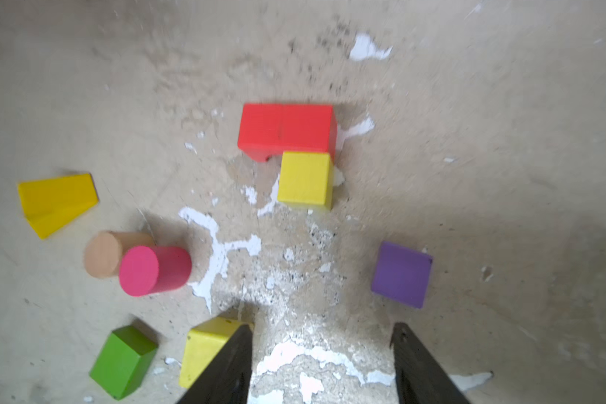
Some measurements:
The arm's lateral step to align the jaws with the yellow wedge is 20.2 cm to the left.
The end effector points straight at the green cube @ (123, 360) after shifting 12.9 cm to the left and 7.7 cm down.
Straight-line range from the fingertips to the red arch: 11.2 cm.
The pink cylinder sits 11.9 cm from the gripper's fingertips.
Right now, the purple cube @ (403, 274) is 7.2 cm from the gripper tips.
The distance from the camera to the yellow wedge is 19.2 cm.
